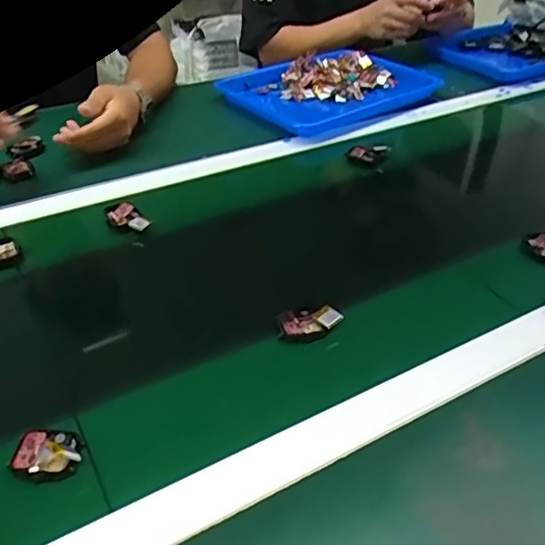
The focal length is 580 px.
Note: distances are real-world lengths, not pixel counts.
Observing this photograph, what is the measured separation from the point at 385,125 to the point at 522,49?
459mm

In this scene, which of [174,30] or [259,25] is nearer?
[259,25]

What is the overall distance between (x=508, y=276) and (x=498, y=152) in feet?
5.980

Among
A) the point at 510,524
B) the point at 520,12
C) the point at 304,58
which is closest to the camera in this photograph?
the point at 510,524

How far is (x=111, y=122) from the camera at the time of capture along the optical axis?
0.747m

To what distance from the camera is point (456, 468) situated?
1.387 feet

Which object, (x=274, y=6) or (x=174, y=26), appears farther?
(x=174, y=26)

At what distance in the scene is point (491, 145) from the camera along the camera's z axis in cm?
223.9

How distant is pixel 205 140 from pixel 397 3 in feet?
1.590

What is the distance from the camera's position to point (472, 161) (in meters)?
2.350

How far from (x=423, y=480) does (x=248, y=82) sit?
753 mm

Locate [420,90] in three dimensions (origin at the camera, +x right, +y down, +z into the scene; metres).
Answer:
(0.248, -0.306, 0.969)

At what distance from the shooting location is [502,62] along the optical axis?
1.134m

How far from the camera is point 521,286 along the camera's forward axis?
1.905ft

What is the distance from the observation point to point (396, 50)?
1307 millimetres

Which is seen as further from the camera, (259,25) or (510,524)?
(259,25)

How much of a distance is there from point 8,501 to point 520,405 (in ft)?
1.293

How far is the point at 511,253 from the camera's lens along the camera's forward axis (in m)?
0.625

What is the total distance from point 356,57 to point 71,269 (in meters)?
0.678

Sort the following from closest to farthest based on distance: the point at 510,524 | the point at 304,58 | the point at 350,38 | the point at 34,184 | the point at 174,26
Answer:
1. the point at 510,524
2. the point at 34,184
3. the point at 304,58
4. the point at 350,38
5. the point at 174,26

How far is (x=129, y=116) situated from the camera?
789 mm

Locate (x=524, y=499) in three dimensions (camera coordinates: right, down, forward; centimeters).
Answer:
(17.7, 16.0, 40.7)

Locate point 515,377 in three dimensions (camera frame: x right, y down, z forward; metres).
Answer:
(0.204, 0.088, 0.484)
